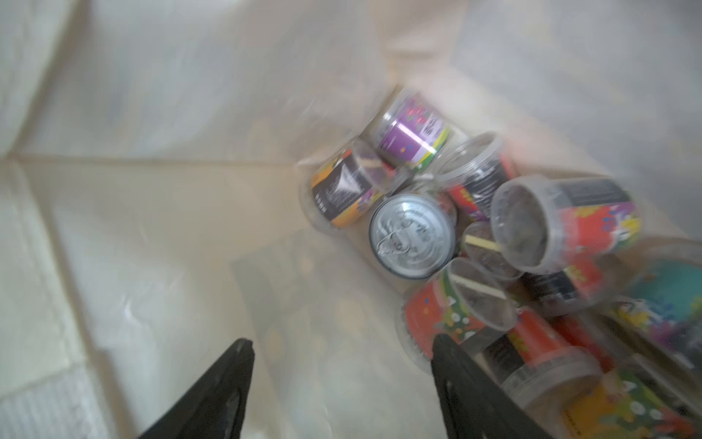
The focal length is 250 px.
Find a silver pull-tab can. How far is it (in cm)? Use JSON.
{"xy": [411, 238], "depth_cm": 21.4}
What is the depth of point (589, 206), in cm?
16.1
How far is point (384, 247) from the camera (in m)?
0.225
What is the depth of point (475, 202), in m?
0.225
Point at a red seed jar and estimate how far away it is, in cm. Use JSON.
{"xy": [456, 315], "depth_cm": 17.3}
